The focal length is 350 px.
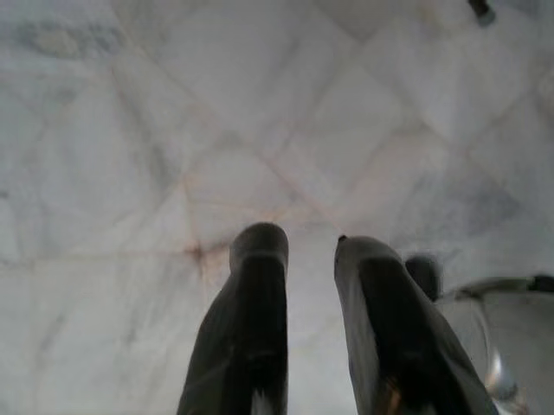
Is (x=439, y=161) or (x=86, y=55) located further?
(x=86, y=55)

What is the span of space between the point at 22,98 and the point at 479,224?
3.291 ft

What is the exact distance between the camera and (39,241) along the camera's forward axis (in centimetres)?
73.4

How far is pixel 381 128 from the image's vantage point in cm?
65.6

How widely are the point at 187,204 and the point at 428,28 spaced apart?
0.570 metres

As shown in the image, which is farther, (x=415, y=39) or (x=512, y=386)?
(x=415, y=39)

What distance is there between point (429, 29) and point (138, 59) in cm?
58.6

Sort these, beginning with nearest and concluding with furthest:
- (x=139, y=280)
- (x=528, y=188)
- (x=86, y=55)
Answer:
(x=528, y=188)
(x=139, y=280)
(x=86, y=55)

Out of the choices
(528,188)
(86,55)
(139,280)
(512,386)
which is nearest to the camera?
(512,386)

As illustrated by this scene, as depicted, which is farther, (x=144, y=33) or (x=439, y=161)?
(x=144, y=33)

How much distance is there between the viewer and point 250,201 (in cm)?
67.6

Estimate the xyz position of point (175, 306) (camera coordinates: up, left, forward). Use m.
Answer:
(-0.197, 0.202, 0.680)

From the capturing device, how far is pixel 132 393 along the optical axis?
679 millimetres

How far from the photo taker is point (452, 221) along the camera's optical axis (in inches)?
24.71

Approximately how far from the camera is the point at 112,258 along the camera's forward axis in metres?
0.705

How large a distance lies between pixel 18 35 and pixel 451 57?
0.946m

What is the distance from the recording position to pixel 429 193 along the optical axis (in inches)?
25.04

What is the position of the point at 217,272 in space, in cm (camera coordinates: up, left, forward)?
(-13.0, 11.8, 67.4)

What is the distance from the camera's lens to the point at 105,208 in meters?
0.717

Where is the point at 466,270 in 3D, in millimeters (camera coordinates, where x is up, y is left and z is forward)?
(-116, -331, 619)

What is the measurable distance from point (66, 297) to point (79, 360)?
0.416 ft

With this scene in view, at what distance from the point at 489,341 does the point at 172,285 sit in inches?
22.28

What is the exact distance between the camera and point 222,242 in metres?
0.677
